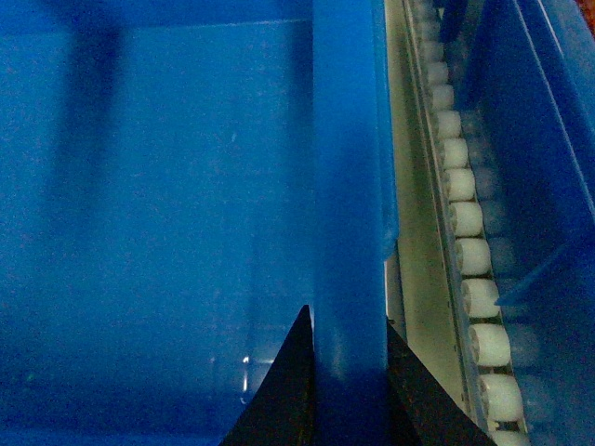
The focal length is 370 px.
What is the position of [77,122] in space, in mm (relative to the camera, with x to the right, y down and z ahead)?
(-176, -83, 288)

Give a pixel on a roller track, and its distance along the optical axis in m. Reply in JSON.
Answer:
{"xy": [465, 224], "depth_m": 0.330}

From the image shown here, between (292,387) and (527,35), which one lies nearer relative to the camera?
(292,387)

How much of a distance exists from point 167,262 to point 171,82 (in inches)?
5.73

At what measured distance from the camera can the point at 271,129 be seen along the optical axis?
10.85 inches

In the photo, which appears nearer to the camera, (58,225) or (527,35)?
(527,35)

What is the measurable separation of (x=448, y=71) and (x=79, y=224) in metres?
0.377

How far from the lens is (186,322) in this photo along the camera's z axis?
0.783 ft

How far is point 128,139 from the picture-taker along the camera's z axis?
0.281 metres

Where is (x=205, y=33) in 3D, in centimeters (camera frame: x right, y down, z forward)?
(-7.9, -15.7, 29.8)

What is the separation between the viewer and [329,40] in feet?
0.302

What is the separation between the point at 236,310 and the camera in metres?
0.238

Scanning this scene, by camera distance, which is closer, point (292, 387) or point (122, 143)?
point (292, 387)

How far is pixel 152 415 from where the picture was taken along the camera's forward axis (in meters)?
0.224

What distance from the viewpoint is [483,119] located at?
1.109ft

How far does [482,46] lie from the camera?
0.317m

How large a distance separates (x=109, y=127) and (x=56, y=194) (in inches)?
2.48

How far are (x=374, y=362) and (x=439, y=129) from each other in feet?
1.126
